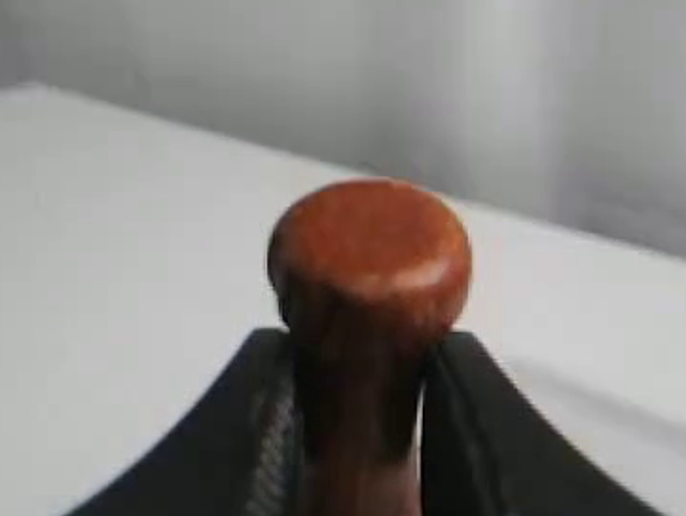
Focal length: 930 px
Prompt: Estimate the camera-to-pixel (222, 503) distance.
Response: 3.0 inches

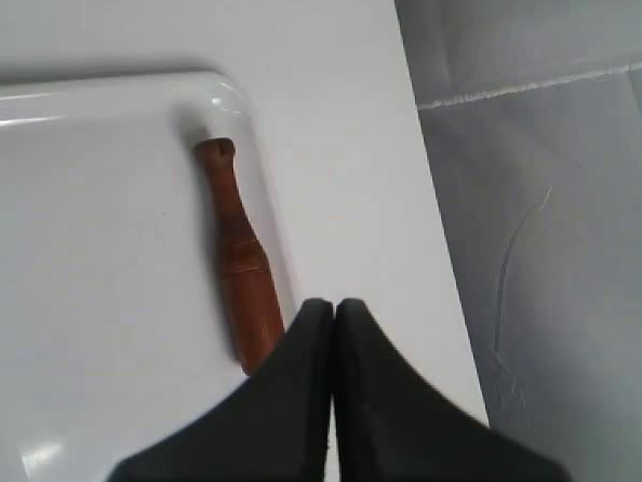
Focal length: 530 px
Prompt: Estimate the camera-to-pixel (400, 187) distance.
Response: 18.4 inches

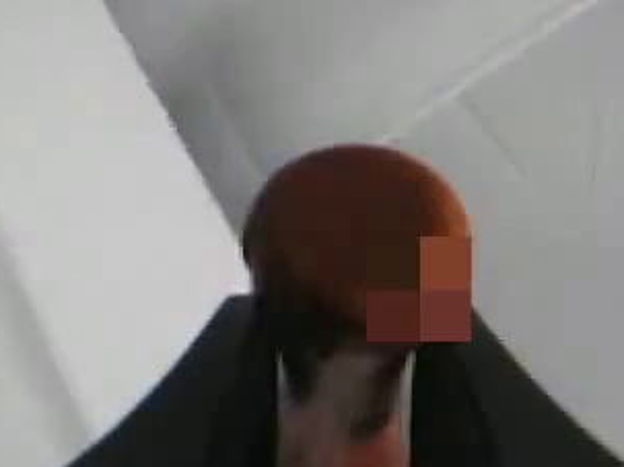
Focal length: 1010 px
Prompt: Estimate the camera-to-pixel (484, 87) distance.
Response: 26.7 inches

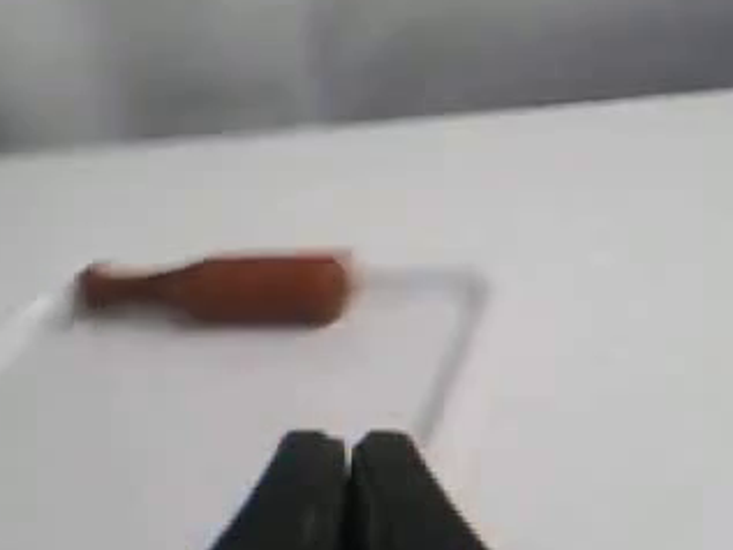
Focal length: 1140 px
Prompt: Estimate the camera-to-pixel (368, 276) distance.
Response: 22.0 inches

